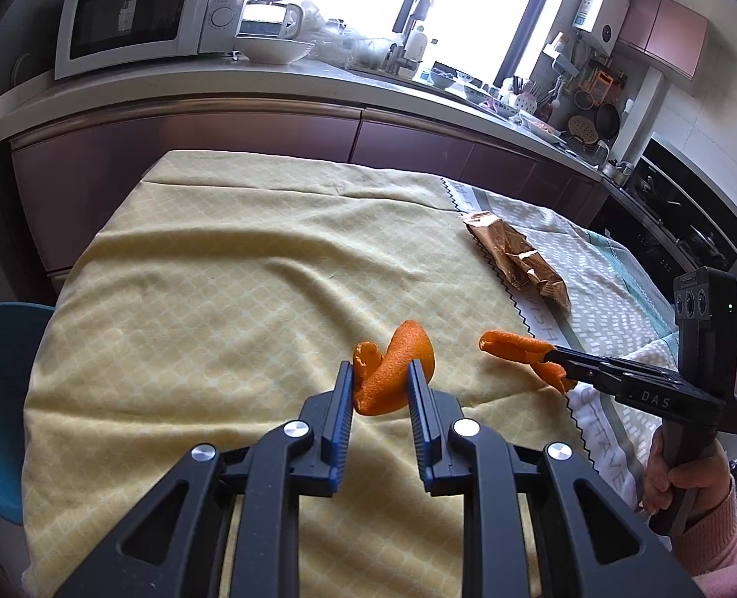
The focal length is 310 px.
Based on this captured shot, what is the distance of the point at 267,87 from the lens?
1.344 feet

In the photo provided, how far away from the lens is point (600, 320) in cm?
30.5

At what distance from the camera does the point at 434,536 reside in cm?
11.7

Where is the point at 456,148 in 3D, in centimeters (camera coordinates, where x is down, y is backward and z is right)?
(-37.7, -69.3, 22.0)

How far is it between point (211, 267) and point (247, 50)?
577 millimetres

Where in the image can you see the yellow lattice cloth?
[215,288]

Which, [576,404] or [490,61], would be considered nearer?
[576,404]

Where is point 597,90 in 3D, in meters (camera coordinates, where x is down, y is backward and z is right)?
(-1.324, -1.210, 1.448)

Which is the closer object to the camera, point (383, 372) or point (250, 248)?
point (383, 372)

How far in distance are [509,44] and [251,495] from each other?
194.3cm

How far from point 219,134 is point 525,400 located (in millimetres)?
569

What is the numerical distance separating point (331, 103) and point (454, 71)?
989mm

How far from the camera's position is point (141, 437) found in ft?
0.35

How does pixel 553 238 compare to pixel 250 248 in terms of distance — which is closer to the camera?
pixel 250 248

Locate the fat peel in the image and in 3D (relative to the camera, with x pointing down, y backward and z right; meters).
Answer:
(396, 373), at (0.031, -0.126, 0.011)

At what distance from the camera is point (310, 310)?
7.80 inches

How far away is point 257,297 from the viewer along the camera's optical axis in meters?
0.19

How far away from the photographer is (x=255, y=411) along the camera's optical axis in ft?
0.46

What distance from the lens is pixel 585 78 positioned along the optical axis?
1203mm
